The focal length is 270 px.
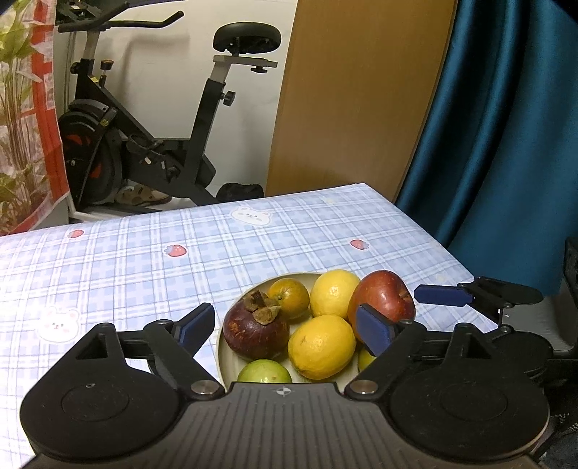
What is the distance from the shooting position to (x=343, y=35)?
1.319 ft

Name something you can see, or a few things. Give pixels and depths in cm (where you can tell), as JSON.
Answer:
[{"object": "pale bowl", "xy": [220, 355], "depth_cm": 21.6}, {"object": "wooden panel", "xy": [354, 90], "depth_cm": 47.6}, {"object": "dark mangosteen", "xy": [255, 330], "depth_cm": 21.2}, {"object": "teal curtain", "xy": [506, 126], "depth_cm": 34.6}, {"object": "exercise bike", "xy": [163, 144]}, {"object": "red apple", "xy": [383, 298], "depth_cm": 20.9}]

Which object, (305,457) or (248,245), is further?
(248,245)

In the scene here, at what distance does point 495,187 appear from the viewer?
1.266 feet

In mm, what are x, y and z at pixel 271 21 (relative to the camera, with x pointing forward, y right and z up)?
(832, -62, 904)

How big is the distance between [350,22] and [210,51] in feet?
2.600

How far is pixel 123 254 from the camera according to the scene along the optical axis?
12.58 inches

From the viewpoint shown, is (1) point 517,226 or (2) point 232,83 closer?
(1) point 517,226

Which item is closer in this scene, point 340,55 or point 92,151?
point 340,55

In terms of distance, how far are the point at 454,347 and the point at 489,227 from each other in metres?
0.486

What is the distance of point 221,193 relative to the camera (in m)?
1.222

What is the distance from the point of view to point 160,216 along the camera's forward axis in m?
0.397

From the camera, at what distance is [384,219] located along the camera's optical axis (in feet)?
1.617

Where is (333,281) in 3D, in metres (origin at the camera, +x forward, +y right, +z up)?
(0.270, 0.048, -0.039)

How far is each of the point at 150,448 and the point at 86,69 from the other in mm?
1218

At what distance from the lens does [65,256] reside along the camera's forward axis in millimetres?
292

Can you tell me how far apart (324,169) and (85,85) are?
3.289 ft

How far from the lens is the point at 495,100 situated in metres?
0.350
